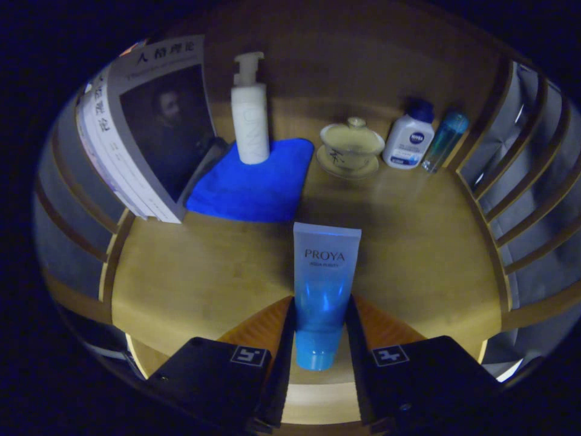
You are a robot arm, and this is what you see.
Operator: Is the camera more than 30 cm away from the spot at (457, 235)? True or false?
Robot: False
Operator: The spot at (464, 234) farther than the spot at (205, 325) by?
Robot: 3.5 cm
Operator: How far into the scene is the spot at (233, 344), counting from the camera?
Robot: 7.2 cm
Operator: Relative to the camera, is the spot at (365, 146) nearer than the spot at (426, 302)? True or false?
Robot: False
